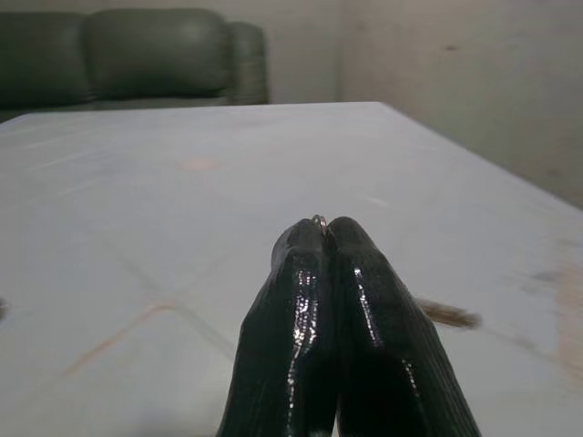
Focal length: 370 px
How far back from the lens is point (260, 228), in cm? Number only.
33.5
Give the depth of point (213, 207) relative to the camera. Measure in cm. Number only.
37.6
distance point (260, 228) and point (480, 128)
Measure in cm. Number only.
70.7
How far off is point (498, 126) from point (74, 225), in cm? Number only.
83.0
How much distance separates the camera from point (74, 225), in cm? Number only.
34.2
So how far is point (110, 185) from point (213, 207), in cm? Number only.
14.2
